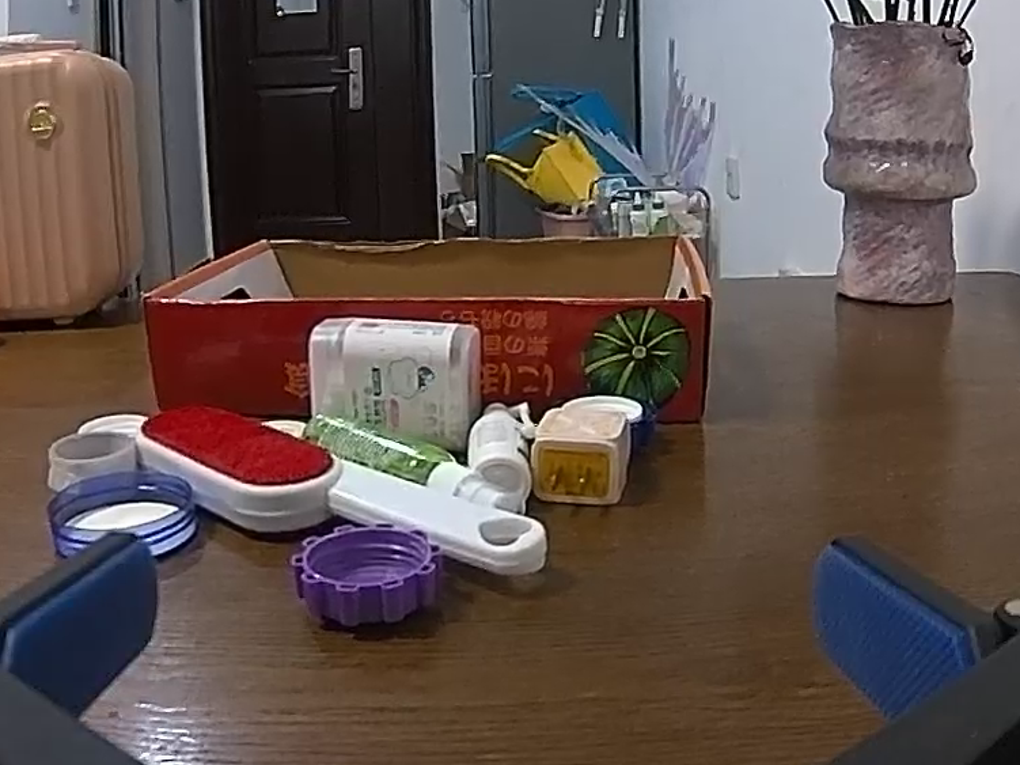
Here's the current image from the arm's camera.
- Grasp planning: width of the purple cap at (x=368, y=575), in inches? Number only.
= 2.1
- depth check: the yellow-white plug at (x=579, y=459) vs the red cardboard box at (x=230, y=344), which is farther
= red cardboard box
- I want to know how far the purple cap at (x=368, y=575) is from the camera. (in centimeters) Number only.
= 35.2
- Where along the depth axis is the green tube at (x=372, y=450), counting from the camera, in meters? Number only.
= 0.456
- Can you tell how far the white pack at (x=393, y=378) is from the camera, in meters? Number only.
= 0.511
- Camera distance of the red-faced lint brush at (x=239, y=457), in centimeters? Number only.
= 43.9
